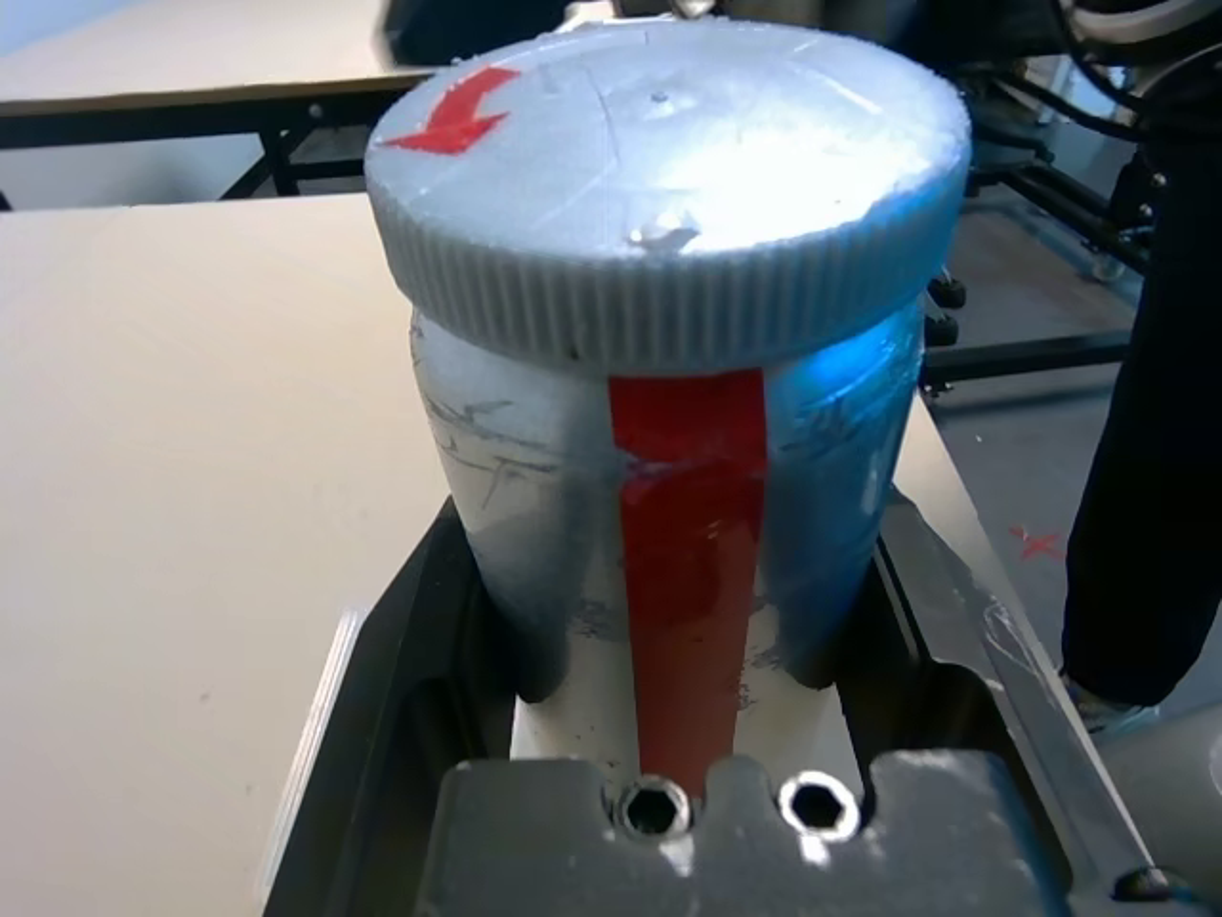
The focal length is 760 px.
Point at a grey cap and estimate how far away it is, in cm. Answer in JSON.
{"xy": [652, 199], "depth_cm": 6.9}
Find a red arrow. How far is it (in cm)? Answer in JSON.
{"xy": [451, 132], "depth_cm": 8.0}
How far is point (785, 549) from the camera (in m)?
0.089
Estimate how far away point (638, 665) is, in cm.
10.0
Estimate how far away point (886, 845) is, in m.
0.068
